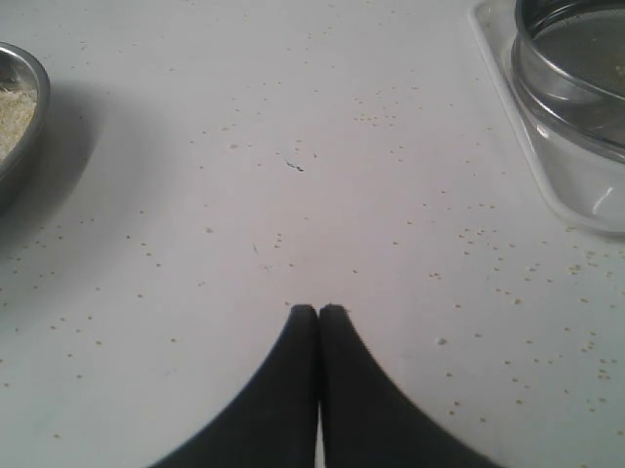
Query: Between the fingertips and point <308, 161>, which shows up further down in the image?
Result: The fingertips
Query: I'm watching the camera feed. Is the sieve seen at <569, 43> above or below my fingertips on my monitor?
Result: Above
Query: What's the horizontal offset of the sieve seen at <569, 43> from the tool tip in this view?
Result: Right by 8.0 inches
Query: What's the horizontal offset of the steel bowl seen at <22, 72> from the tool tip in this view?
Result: Left by 8.6 inches
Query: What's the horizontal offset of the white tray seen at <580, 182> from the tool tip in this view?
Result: Right by 6.5 inches
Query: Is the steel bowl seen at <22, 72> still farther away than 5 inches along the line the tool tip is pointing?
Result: Yes
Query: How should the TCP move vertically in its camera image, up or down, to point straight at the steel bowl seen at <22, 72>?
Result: Up
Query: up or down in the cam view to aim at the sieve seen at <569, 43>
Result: Up
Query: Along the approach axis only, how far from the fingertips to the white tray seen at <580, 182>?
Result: ~7.3 inches
